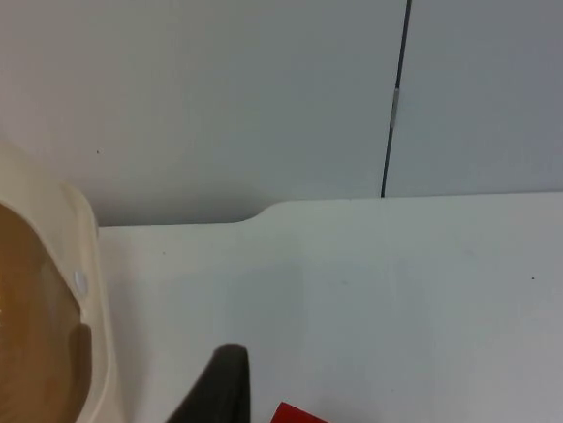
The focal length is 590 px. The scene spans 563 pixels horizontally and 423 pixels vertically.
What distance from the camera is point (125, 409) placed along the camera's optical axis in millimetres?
487

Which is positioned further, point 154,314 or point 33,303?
point 154,314

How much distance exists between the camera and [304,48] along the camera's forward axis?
1.635ft

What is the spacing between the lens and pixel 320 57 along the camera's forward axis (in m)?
0.51

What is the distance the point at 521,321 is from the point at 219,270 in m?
0.28

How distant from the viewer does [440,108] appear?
54.8 centimetres

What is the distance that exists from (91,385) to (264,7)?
307mm

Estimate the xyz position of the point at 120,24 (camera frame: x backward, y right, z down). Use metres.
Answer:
(-0.482, -0.130, -0.150)

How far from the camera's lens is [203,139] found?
576 millimetres

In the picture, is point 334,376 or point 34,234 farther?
point 334,376

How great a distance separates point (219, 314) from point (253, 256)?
75 mm

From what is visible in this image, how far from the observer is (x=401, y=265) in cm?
57.7

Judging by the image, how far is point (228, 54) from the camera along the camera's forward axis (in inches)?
19.85

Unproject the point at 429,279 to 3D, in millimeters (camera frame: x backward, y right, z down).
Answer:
(-564, 141, 65)

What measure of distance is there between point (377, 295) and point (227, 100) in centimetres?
22.8

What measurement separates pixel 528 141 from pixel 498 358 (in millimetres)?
214

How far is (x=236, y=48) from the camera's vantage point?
498mm

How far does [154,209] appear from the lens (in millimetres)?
653

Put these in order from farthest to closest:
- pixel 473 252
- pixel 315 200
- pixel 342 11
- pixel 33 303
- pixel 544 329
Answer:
pixel 315 200 → pixel 473 252 → pixel 544 329 → pixel 342 11 → pixel 33 303

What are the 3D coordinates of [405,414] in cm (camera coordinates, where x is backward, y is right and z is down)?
(-47.5, 10.0, 16.3)

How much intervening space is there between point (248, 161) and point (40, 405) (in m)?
0.32

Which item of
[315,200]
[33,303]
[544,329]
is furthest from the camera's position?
[315,200]
